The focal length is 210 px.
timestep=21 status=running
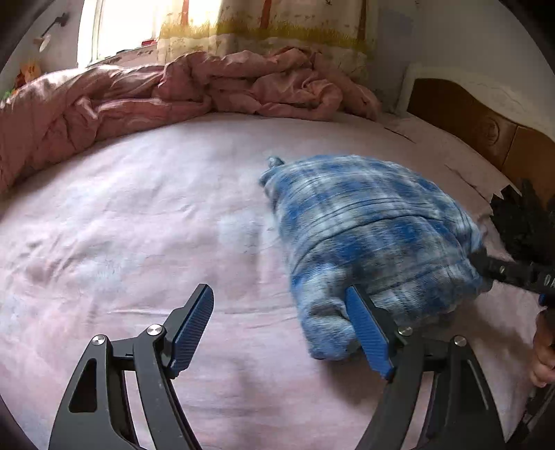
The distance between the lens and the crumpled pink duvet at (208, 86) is 533 millimeters.
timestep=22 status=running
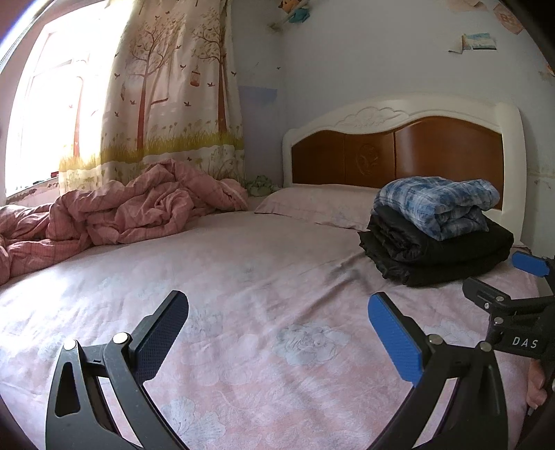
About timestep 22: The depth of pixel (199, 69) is 932 millimeters.
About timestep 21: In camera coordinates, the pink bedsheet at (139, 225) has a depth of 204 millimeters.
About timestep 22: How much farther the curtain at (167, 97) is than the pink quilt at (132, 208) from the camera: 319 millimeters.
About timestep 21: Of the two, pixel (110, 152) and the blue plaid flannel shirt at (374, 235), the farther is pixel (110, 152).
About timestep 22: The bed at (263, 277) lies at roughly 352 millimeters from the camera.
